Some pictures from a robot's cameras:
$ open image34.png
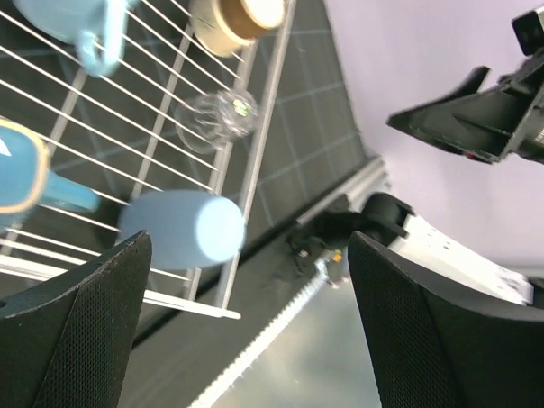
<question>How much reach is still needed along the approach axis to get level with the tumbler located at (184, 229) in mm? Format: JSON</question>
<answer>{"result_mm": 71}</answer>
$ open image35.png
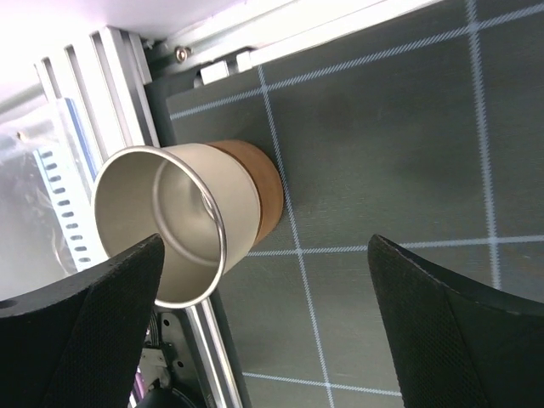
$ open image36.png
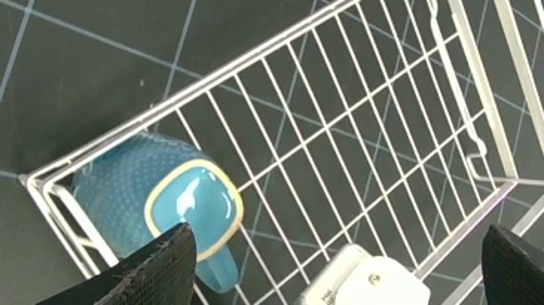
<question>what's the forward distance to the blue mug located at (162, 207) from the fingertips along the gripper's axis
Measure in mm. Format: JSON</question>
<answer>{"result_mm": 94}</answer>
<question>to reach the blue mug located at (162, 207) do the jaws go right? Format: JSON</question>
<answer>{"result": false}</answer>
